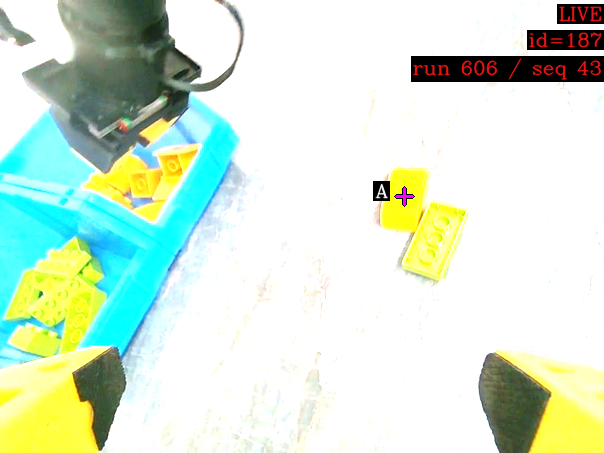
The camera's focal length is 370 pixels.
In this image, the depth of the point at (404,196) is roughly 0.321 meters.
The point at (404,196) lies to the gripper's right.
